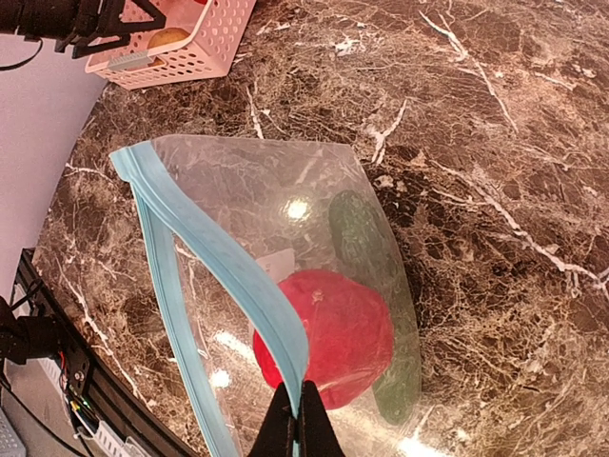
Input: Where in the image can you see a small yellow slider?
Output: The camera can't see the small yellow slider from here.
Input: From the camera's point of view, which is nearer: the spot at pixel (446, 381) or the spot at pixel (149, 35)?
Output: the spot at pixel (446, 381)
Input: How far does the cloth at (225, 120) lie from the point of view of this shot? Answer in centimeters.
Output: I can't see the cloth here.
Input: Point to a teal zipper strip, then give the depth in centimeters.
Output: (218, 249), 9.0 cm
